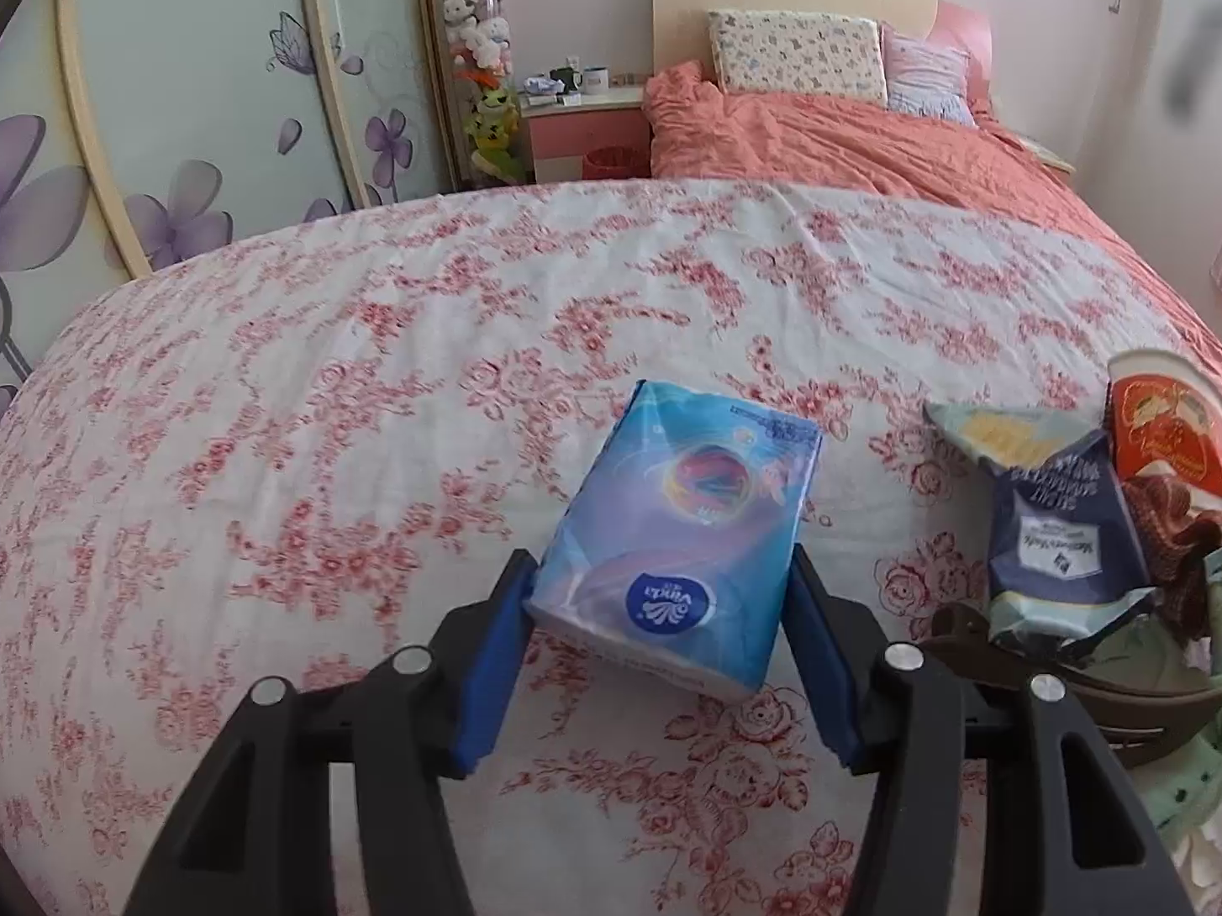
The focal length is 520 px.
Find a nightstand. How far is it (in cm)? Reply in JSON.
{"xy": [562, 132], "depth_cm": 153.4}
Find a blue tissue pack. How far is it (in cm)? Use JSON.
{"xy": [665, 568], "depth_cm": 10.5}
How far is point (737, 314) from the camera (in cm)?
21.7
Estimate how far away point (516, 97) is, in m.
1.558
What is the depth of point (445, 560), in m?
0.141
